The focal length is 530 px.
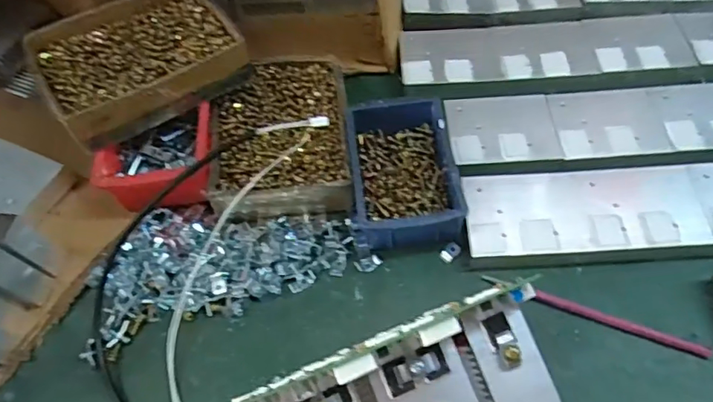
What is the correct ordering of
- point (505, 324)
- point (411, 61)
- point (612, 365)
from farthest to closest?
point (411, 61), point (612, 365), point (505, 324)

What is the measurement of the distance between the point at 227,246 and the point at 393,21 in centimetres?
29.5

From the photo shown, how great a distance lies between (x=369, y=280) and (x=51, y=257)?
0.286 meters

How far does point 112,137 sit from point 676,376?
0.527 m

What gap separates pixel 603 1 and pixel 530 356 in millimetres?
485

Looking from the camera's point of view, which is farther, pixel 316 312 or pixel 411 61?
pixel 411 61

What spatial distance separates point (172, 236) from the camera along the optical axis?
50.6cm

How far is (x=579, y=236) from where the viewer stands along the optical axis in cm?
45.2

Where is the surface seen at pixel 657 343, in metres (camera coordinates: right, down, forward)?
(0.249, 0.118, 0.421)

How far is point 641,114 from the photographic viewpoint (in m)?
0.522

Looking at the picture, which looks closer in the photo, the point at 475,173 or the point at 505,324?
the point at 505,324

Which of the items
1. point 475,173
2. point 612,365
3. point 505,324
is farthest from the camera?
point 475,173

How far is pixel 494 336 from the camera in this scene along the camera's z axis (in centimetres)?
31.7

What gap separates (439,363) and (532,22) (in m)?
0.474

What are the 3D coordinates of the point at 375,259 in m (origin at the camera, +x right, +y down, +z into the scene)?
(0.018, 0.053, 0.482)

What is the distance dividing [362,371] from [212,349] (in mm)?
207

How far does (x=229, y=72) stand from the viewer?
0.511m

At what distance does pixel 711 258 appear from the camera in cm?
43.9

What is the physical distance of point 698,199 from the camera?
46.4 cm

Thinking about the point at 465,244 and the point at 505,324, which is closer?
the point at 505,324

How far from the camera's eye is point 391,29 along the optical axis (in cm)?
57.0

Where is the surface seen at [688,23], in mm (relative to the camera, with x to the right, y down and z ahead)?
(382, -204, 593)

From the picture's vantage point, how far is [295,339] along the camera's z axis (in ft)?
1.481
